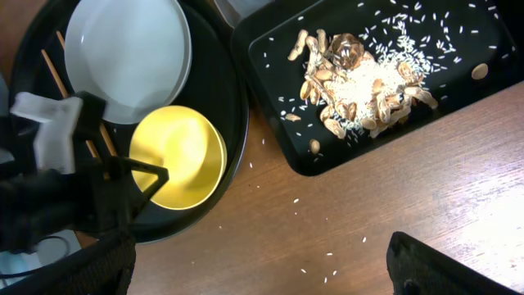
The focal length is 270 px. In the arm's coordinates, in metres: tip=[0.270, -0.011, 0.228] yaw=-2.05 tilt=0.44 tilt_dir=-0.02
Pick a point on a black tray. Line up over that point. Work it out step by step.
Black tray: pixel (336, 15)
Where the gripper would land: (298, 172)
Offset right in the picture ≈ 0.041 m
Offset up in the picture ≈ 0.178 m
Picture right, in the arm's axes = (cos(yaw), sin(yaw)) = (cos(-2.05), sin(-2.05)) = (-0.461, -0.887)
Picture up, in the arm's axes = (-sin(yaw), cos(yaw)) = (0.887, -0.461)
Move = offset right × picture right + offset up × picture up = 0.041 × (-0.461, -0.887) + 0.178 × (0.887, -0.461) = (0.139, -0.118) m
New position = tip + move = (0.270, -0.011) + (0.139, -0.118) = (0.409, -0.129) m
Length of the move = √(0.139² + (-0.118)²) = 0.182 m
Lined up to begin with (within 0.02 m)? 0.182 ≥ 0.02, so no
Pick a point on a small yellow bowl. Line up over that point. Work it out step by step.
Small yellow bowl: pixel (177, 142)
Where the gripper would land: (298, 172)
Offset right in the picture ≈ -0.158 m
Offset up in the picture ≈ 0.031 m
Picture right, in the arm's axes = (cos(yaw), sin(yaw)) = (cos(-2.05), sin(-2.05)) = (-0.461, -0.887)
Picture up, in the arm's axes = (-sin(yaw), cos(yaw)) = (0.887, -0.461)
Move = offset right × picture right + offset up × picture up = -0.158 × (-0.461, -0.887) + 0.031 × (0.887, -0.461) = (0.100, 0.126) m
New position = tip + move = (0.270, -0.011) + (0.100, 0.126) = (0.370, 0.115) m
Length of the move = √(0.100² + 0.126²) = 0.161 m
Lined up to begin with (within 0.02 m)? 0.161 ≥ 0.02, so no
